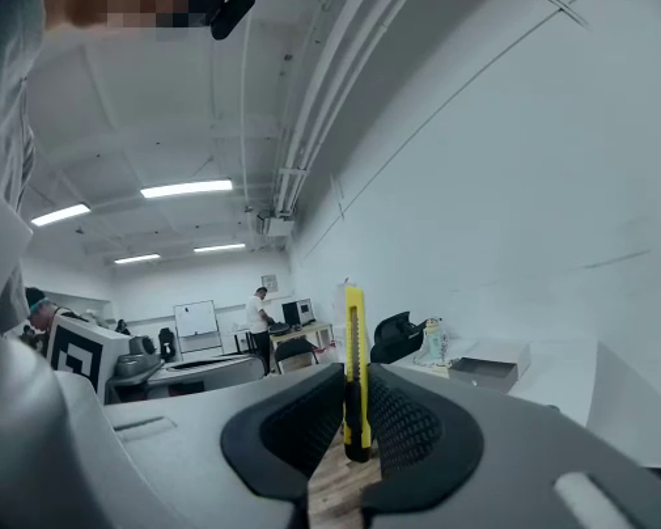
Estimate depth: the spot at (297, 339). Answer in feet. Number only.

7.3

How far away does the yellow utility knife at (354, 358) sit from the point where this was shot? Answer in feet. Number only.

0.4

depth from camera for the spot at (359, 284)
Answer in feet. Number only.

7.1

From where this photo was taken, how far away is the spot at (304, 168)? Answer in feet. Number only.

7.4

